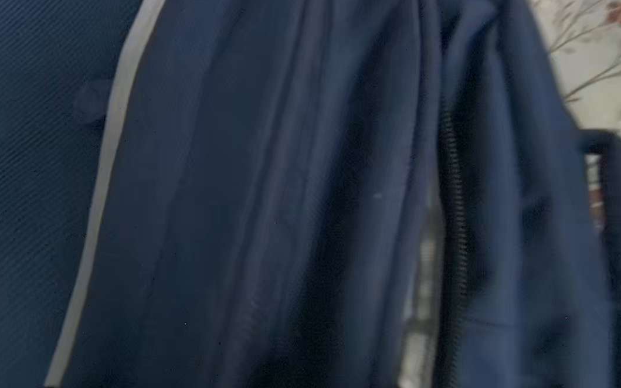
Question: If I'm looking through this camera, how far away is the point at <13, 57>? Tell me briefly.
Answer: 11.7 cm, roughly.

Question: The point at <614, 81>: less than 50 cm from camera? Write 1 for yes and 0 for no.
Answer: 1

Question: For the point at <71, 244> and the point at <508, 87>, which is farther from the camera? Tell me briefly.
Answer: The point at <508, 87> is the farther one.

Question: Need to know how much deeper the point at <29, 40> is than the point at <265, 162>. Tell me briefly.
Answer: Close to 2.4 cm.

